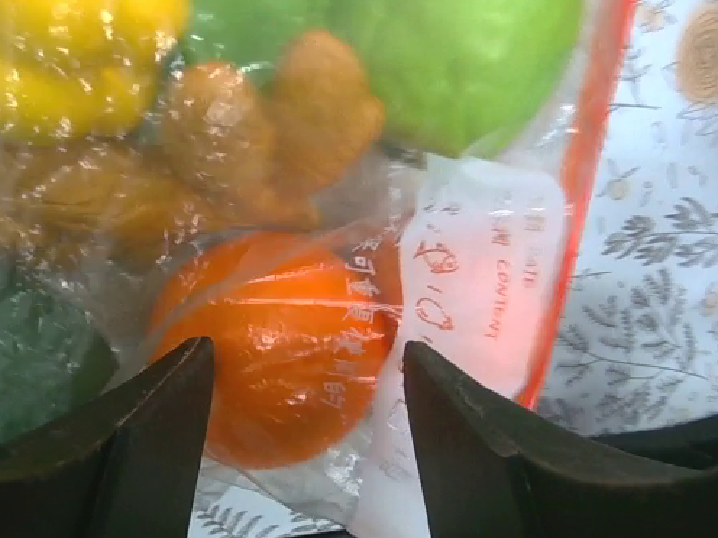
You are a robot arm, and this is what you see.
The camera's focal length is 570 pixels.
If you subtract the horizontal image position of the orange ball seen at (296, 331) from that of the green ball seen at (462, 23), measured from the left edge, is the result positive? yes
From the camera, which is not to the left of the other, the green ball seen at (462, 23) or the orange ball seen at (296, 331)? the green ball
